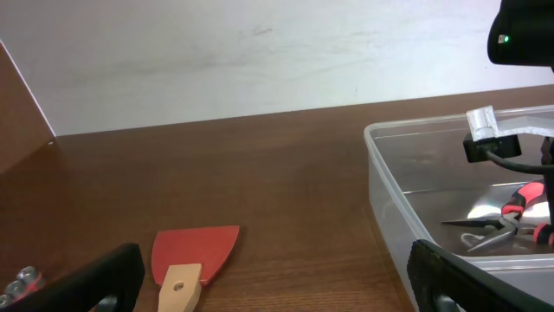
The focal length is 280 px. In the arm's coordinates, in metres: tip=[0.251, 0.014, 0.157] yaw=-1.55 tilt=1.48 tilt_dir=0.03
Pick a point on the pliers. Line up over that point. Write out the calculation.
Pliers: pixel (506, 224)
Spot straight below the gripper: below the picture
Offset right in the picture ≈ 0.216 m
Offset up in the picture ≈ 0.142 m
Picture right, in the arm's axes = (cos(yaw), sin(yaw)) = (cos(-1.55), sin(-1.55)) = (0.021, -1.000)
Picture up, in the arm's axes = (-sin(yaw), cos(yaw)) = (1.000, 0.021)
Move = offset right * picture right + offset up * picture up = 0.216 * (0.021, -1.000) + 0.142 * (1.000, 0.021) = (0.147, -0.213) m
New position = tip + move = (0.251, 0.014) + (0.147, -0.213) = (0.398, -0.199) m
Distance to move = sqrt(0.147^2 + (-0.213)^2) = 0.259 m
Lined up already (within 0.02 m)? 0.259 >= 0.02, so no
